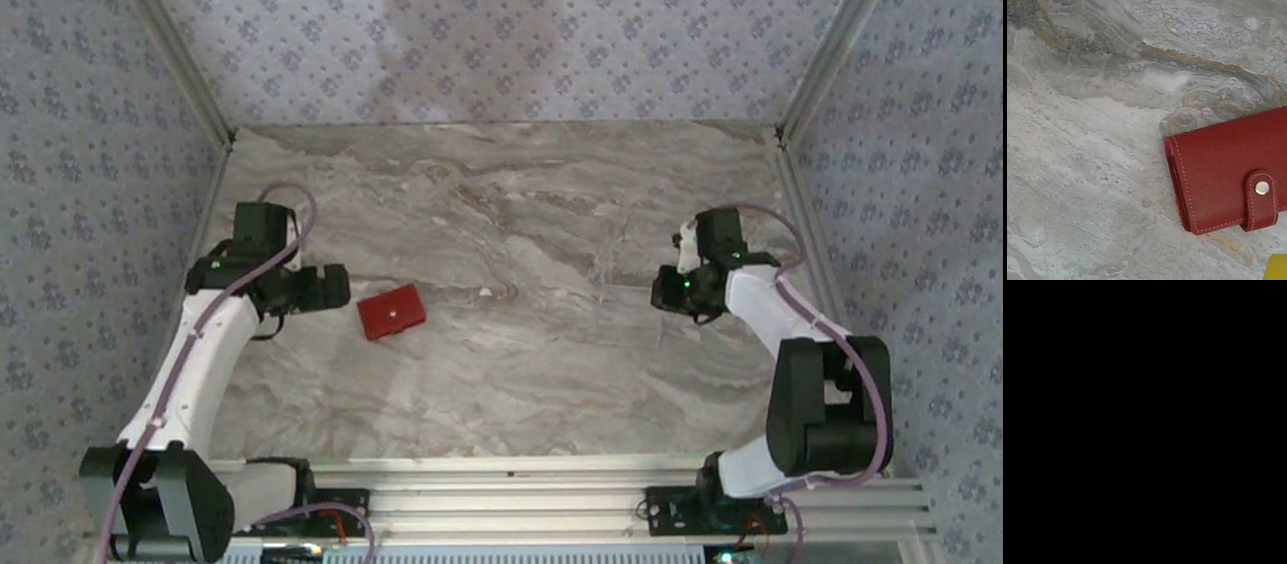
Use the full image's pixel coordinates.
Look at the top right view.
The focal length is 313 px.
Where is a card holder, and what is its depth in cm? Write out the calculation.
Pixel: (1247, 168)
Endpoints: (1235, 119), (1263, 227)
Apparent size = sqrt((1263 - 1235)^2 + (227 - 119)^2) = 112 px
Physical size: about 7.9 cm
Depth = focal length * physical size / apparent size = 313 * 7.9 / 112 = 22.1 cm
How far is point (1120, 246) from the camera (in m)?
0.235
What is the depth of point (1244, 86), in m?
0.240
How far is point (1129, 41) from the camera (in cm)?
23.7
